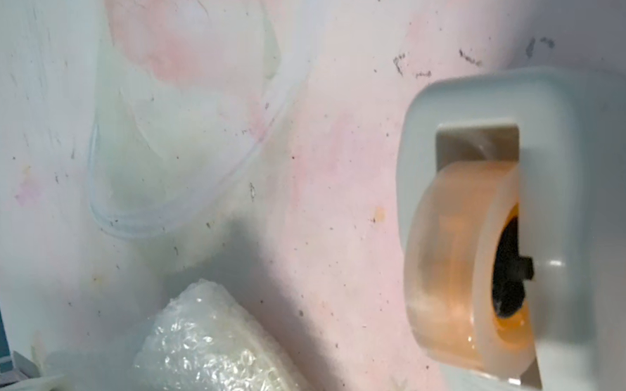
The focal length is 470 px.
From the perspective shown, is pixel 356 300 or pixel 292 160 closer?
pixel 356 300

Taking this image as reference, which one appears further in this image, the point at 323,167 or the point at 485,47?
the point at 323,167

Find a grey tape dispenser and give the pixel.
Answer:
(605, 268)

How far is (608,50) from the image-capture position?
127 mm

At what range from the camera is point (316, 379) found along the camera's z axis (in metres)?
0.237

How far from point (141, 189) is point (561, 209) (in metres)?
0.302

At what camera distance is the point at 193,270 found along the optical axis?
0.313m

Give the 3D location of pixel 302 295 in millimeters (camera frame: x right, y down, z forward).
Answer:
(-3, 47, 240)

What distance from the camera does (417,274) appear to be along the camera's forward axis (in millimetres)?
104

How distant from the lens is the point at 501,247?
0.340 ft

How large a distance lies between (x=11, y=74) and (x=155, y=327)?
0.332 meters

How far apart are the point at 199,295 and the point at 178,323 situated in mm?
16

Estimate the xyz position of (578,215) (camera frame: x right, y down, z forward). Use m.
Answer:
(0.057, 0.003, 0.092)

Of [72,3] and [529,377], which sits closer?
[529,377]

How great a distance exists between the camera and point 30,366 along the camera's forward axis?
1.930 feet

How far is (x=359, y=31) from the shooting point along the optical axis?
0.657 feet

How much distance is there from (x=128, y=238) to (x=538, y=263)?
32.5 cm

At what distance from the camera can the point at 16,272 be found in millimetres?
569
